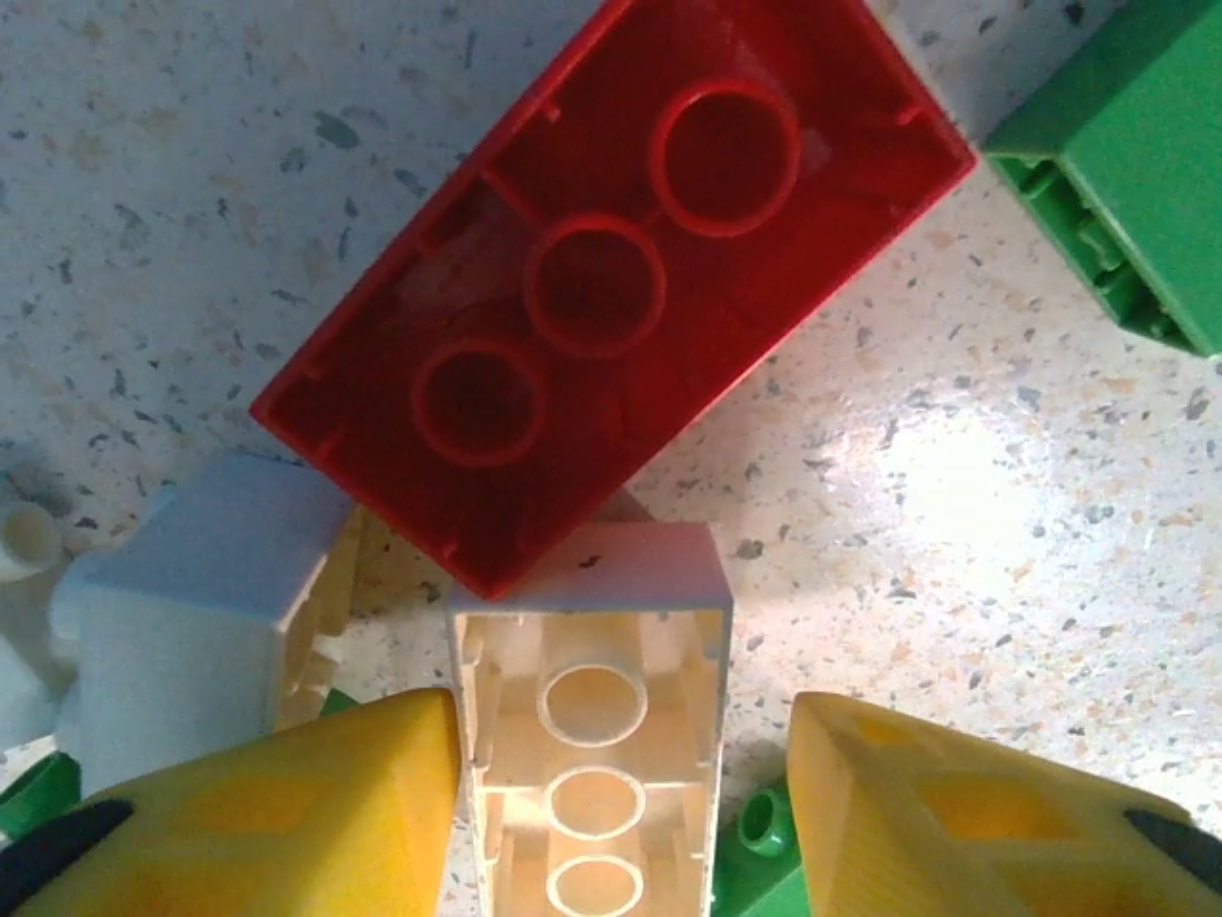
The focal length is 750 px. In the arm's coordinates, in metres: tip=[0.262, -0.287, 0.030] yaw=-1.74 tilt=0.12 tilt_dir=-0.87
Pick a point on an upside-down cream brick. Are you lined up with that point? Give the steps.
Upside-down cream brick: at (594, 660)
Spot straight below the gripper: (621, 730)
Offset right in the image ≈ -0.004 m
Offset up in the image ≈ 0.015 m
Image right, in the arm's axes = (cos(yaw), sin(yaw)) = (cos(-1.74), sin(-1.74)) = (-0.168, -0.986)
Image up, in the arm's axes = (-sin(yaw), cos(yaw)) = (0.986, -0.168)
Move = offset right × image right + offset up × image up = -0.004 × (-0.168, -0.986) + 0.015 × (0.986, -0.168) = (0.015, 0.001) m
Goal = tip + move = (0.262, -0.287) + (0.015, 0.001) = (0.277, -0.286) m
Distance to move = √(0.015² + 0.001²) = 0.015 m
Lined up (within 0.02 m)? 0.015 < 0.02, so yes
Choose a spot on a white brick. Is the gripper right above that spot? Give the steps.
White brick: at (212, 612)
Spot straight below the gripper: (621, 730)
Offset right in the image ≈ -0.040 m
Offset up in the image ≈ 0.026 m
Image right, in the arm's axes = (cos(yaw), sin(yaw)) = (cos(-1.74), sin(-1.74)) = (-0.168, -0.986)
Image up, in the arm's axes = (-sin(yaw), cos(yaw)) = (0.986, -0.168)
Move = offset right × image right + offset up × image up = -0.040 × (-0.168, -0.986) + 0.026 × (0.986, -0.168) = (0.032, 0.035) m
Goal = tip + move = (0.262, -0.287) + (0.032, 0.035) = (0.294, -0.252) m
Distance to move = √(0.032² + 0.035²) = 0.047 m
Lined up (within 0.02 m)? 0.047 ≥ 0.02, so no
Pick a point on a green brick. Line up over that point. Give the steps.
Green brick: at (1127, 191)
Spot straight below the gripper: (621, 730)
Offset right in the image ≈ 0.051 m
Offset up in the image ≈ 0.064 m
Image right, in the arm's axes = (cos(yaw), sin(yaw)) = (cos(-1.74), sin(-1.74)) = (-0.168, -0.986)
Image up, in the arm's axes = (-sin(yaw), cos(yaw)) = (0.986, -0.168)
Move = offset right × image right + offset up × image up = 0.051 × (-0.168, -0.986) + 0.064 × (0.986, -0.168) = (0.055, -0.061) m
Goal = tip + move = (0.262, -0.287) + (0.055, -0.061) = (0.317, -0.348) m
Distance to move = √(0.055² + (-0.061)²) = 0.082 m
Already lined up (within 0.02 m)? 0.082 ≥ 0.02, so no
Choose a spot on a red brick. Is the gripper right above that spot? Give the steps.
Red brick: at (611, 287)
Spot straight below the gripper: (621, 730)
Offset right in the image ≈ 0.000 m
Offset up in the image ≈ 0.055 m
Image right, in the arm's axes = (cos(yaw), sin(yaw)) = (cos(-1.74), sin(-1.74)) = (-0.168, -0.986)
Image up, in the arm's axes = (-sin(yaw), cos(yaw)) = (0.986, -0.168)
Move = offset right × image right + offset up × image up = 0.000 × (-0.168, -0.986) + 0.055 × (0.986, -0.168) = (0.054, -0.009) m
Goal = tip + move = (0.262, -0.287) + (0.054, -0.009) = (0.316, -0.296) m
Distance to move = √(0.054² + (-0.009)²) = 0.055 m
Lined up (within 0.02 m)? 0.055 ≥ 0.02, so no
